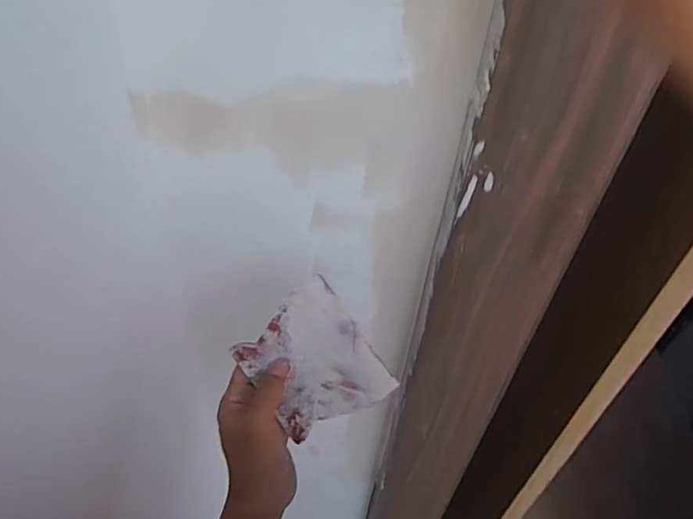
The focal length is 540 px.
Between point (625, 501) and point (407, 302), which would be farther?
point (625, 501)

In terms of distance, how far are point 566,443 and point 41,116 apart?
0.746 m

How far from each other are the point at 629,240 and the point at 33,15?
2.257 ft

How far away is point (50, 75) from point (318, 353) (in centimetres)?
30.2

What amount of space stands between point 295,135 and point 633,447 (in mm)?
2191

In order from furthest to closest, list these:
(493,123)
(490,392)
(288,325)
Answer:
(490,392) > (288,325) > (493,123)

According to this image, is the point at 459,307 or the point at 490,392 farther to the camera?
the point at 490,392

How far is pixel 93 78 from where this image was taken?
41.7 centimetres

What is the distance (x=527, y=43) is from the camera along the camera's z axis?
0.380 metres

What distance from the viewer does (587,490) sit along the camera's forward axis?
2.233 m

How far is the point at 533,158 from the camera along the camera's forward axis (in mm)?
466

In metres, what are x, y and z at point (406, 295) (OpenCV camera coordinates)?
(0.070, 0.042, 0.633)

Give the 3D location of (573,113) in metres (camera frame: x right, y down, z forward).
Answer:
(0.186, -0.119, 0.442)

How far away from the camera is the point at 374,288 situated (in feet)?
2.027

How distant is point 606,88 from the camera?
43.1cm

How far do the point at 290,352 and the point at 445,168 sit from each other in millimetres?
219

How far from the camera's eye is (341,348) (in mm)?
492

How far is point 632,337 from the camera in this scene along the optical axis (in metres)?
0.612

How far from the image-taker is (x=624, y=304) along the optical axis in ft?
2.481

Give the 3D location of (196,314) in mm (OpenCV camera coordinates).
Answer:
(-162, 59, 587)

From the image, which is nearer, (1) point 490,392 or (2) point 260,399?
(2) point 260,399

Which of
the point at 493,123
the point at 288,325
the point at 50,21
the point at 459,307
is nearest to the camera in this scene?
the point at 50,21

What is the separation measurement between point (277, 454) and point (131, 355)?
0.169 metres
